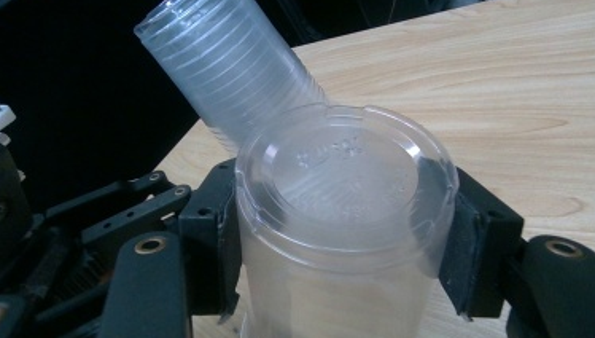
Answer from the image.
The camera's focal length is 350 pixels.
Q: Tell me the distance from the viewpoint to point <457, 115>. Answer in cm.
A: Approx. 27.6 cm
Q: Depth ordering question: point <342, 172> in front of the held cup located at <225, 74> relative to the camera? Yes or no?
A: Yes
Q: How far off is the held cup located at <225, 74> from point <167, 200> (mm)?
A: Approx. 63 mm
